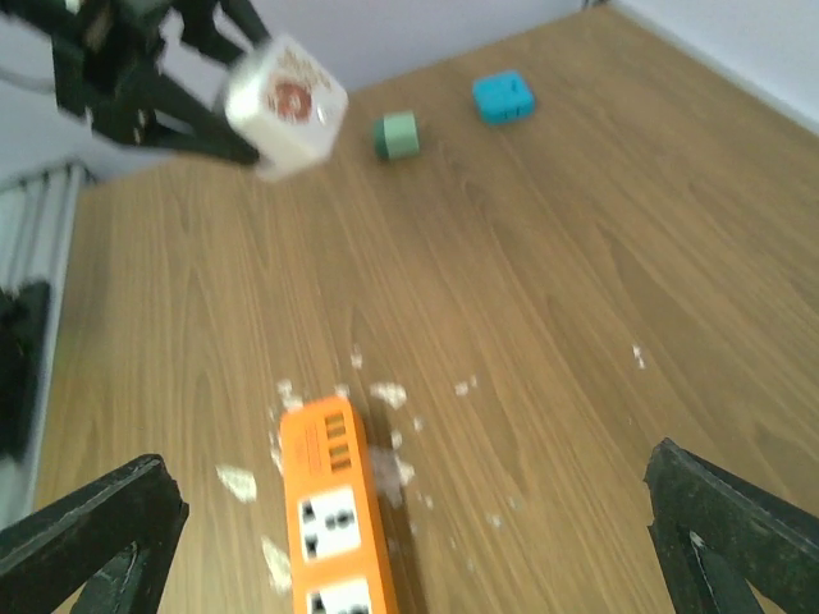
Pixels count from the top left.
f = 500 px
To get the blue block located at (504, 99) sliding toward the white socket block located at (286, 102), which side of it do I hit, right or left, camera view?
Right.
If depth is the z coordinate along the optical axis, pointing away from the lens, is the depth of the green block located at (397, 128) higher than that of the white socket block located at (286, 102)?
Yes.
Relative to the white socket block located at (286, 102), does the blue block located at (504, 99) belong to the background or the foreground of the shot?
The background.
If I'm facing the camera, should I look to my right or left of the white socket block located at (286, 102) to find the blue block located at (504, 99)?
Left.
